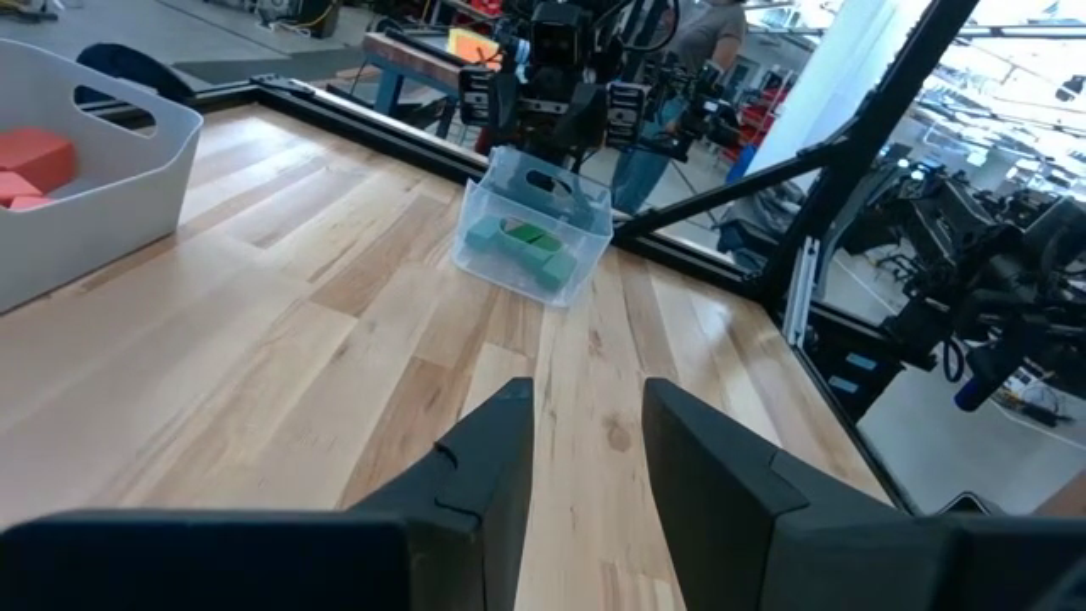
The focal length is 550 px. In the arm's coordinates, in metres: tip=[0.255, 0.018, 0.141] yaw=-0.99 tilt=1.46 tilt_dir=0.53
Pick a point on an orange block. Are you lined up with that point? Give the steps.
Orange block: at (36, 151)
Spot straight below the gripper: below the image
Gap right in the image ~ -0.314 m
Gap up in the image ~ 0.267 m
Image right, in the arm's axes = (cos(yaw), sin(yaw)) = (cos(-0.99), sin(-0.99)) = (0.549, -0.836)
Image up, in the arm's axes = (-sin(yaw), cos(yaw)) = (0.836, 0.549)
Move = gap right * image right + gap up * image up = -0.314 * (0.549, -0.836) + 0.267 * (0.836, 0.549) = (0.051, 0.409) m
Goal = tip + move = (0.255, 0.018) + (0.051, 0.409) = (0.306, 0.427) m
Length of the move = sqrt(0.051**2 + 0.409**2) = 0.412 m
Lined up (within 0.02 m)? 0.412 >= 0.02, so no
